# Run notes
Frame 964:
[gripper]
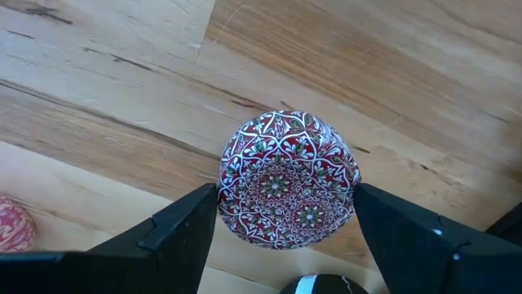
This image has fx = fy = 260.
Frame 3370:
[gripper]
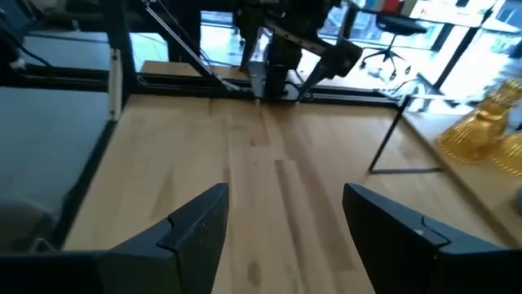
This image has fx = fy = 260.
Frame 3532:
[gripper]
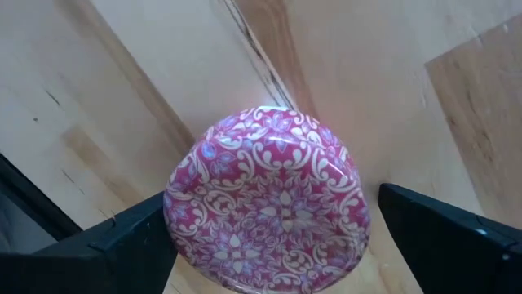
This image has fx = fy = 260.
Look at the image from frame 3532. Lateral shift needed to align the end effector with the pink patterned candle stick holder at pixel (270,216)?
Left: 0.9 centimeters
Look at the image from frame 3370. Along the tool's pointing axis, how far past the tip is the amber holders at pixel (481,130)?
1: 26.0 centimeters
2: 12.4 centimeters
1
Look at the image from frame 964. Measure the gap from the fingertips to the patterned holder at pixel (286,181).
0.8 centimeters
